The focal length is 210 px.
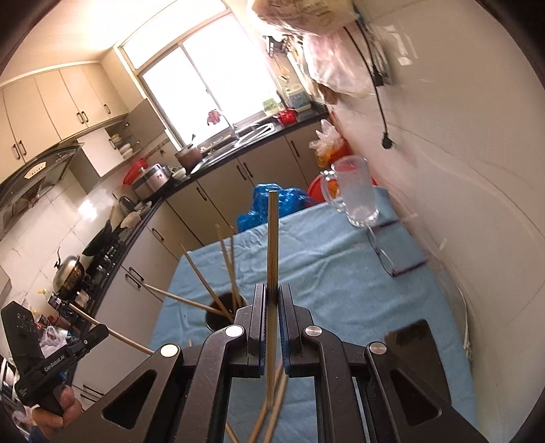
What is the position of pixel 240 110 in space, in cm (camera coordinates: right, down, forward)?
(-26.4, -115.7, 168.7)

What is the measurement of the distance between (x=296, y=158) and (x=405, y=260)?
1192 millimetres

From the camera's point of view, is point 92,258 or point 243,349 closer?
point 243,349

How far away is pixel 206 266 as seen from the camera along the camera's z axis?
24.62 inches

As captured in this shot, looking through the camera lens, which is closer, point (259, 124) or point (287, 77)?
point (287, 77)

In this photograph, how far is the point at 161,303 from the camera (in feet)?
3.977

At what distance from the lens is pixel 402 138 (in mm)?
443

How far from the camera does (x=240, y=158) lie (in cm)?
139.1

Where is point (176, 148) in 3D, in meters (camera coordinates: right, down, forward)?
(-0.917, -0.871, 1.813)

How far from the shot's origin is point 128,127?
1587 mm

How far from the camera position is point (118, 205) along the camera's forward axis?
1.598 m

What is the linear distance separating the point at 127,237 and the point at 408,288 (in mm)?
1534

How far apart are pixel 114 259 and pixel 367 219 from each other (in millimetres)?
1341

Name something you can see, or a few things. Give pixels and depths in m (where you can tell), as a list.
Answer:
- pale thin chopstick (272, 245): 0.109 m
- clear glass mug (356, 194)
- dark cup (223, 315): 0.351 m

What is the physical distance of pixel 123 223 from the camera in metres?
1.429

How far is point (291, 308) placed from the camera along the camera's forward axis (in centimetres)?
9.9

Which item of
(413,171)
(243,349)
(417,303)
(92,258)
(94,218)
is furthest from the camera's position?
(94,218)

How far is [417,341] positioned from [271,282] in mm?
280
